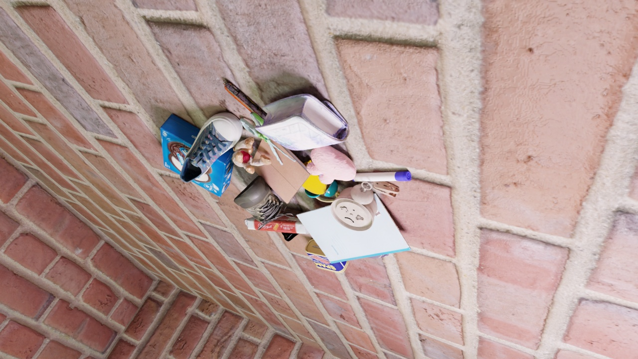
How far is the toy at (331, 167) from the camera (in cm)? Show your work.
Opposite edges: (306, 167), (355, 167)
Actual size ≈ 10.6 cm
Size in pixels = 355 − 306 = 49 px
Focal length ≈ 460 px
Distance = focal length × actual size ÷ size in pixels = 460 × 10.6 ÷ 49 = 99.5 cm
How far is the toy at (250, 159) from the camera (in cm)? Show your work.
Opposite edges: (246, 137), (267, 165)
Actual size ≈ 8.4 cm
Size in pixels = √((267 − 246)² + (165 − 137)²) = 35 px
Distance = focal length × actual size ÷ size in pixels = 460 × 8.4 ÷ 35 = 110.4 cm
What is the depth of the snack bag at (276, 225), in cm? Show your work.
Opposite edges: (244, 222), (304, 226)
Actual size ≈ 17.5 cm
Size in pixels = √((304 − 244)² + (226 − 222)²) = 60 px
Distance = focal length × actual size ÷ size in pixels = 460 × 17.5 ÷ 60 = 134.2 cm
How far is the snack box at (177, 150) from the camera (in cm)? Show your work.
Opposite edges: (160, 135), (231, 178)
Actual size ≈ 23.1 cm
Size in pixels = √((231 − 160)² + (178 − 135)²) = 83 px
Distance = focal length × actual size ÷ size in pixels = 460 × 23.1 ÷ 83 = 128.0 cm
